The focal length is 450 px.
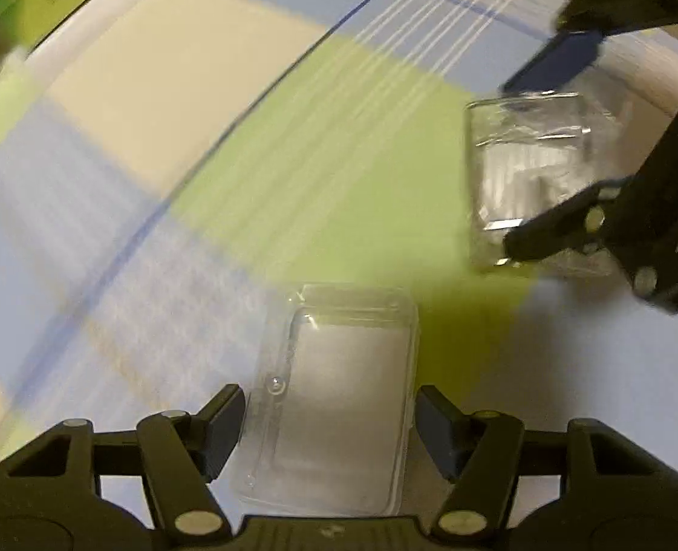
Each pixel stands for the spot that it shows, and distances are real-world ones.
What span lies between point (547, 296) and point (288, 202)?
0.126m

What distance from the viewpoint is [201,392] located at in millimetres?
185

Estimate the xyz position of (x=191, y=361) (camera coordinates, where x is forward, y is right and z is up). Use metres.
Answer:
(0.191, -0.065, -0.038)

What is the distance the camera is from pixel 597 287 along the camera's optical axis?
18.0 cm

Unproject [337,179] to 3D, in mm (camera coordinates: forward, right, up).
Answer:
(213, -1, 46)

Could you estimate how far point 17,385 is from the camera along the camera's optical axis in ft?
0.636

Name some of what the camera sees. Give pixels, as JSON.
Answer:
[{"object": "clear plastic rectangular lid", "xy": [345, 400]}]

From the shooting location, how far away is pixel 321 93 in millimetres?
232

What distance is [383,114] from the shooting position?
0.732 feet

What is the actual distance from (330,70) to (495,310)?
158mm

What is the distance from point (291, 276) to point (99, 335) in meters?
0.101

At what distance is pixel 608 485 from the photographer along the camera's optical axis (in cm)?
6.1

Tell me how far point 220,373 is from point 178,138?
13.2 cm

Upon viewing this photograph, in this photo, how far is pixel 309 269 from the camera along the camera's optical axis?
0.199 meters

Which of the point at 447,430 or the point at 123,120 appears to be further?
the point at 123,120

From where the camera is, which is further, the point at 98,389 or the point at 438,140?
the point at 438,140

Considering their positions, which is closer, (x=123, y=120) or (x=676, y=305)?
(x=676, y=305)

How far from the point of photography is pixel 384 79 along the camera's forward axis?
0.231 m
